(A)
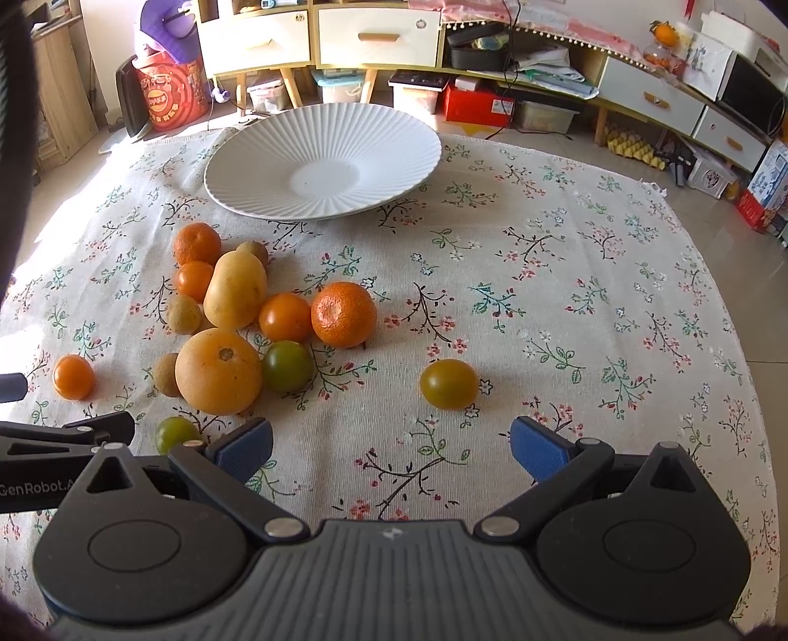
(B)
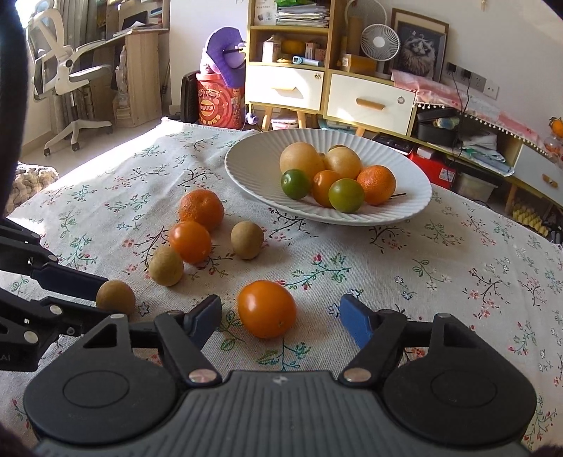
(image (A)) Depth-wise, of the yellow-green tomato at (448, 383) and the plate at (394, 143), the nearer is the yellow-green tomato.
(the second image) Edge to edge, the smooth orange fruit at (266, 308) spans 3 centimetres.
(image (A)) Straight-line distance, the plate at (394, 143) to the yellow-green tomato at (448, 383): 25 centimetres.
